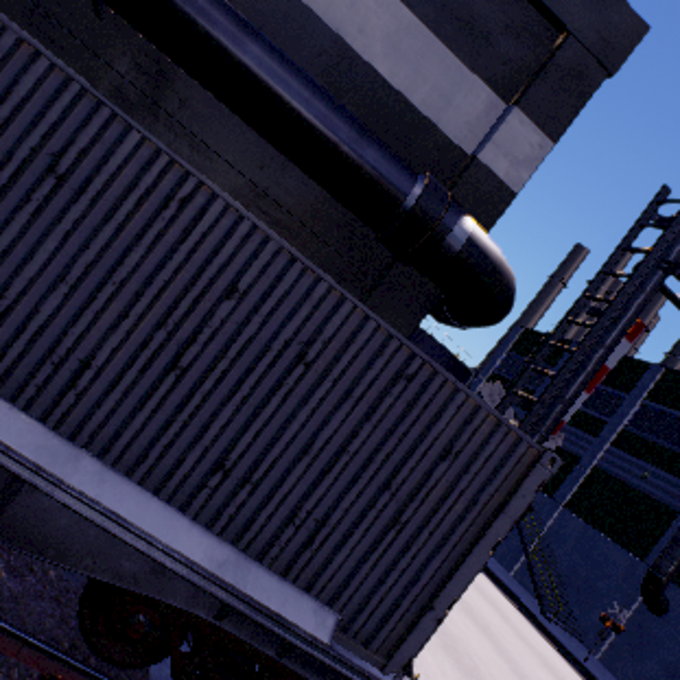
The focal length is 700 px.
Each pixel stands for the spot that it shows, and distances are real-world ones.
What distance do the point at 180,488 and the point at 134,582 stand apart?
87 cm

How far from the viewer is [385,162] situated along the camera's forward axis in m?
9.37

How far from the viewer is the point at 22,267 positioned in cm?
537

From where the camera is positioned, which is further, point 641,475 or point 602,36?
point 641,475

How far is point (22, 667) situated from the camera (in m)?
5.75

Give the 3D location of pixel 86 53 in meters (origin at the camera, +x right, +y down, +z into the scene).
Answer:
(-3.53, -3.98, 9.50)

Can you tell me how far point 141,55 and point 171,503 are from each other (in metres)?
6.69

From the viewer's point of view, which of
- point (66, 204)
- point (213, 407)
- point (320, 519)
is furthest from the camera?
point (320, 519)

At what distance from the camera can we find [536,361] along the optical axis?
1123 cm

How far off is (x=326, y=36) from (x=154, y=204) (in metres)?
5.99

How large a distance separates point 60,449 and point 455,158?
25.8 feet

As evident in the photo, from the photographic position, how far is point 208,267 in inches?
226

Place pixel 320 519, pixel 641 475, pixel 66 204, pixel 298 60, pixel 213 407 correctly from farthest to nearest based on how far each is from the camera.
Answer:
1. pixel 641 475
2. pixel 298 60
3. pixel 320 519
4. pixel 213 407
5. pixel 66 204

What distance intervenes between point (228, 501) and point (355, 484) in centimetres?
115

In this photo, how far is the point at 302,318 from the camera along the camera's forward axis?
19.8ft

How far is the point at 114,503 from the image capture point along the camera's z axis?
570 centimetres

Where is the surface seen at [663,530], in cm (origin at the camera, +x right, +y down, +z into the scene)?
(1563, 919, 3478)

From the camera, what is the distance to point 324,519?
6.39 m

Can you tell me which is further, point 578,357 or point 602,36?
point 602,36

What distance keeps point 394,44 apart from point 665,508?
31848 millimetres

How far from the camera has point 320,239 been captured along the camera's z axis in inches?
425

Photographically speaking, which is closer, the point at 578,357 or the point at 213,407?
the point at 213,407

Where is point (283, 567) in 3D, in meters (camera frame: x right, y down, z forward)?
(-0.53, 2.06, 6.38)
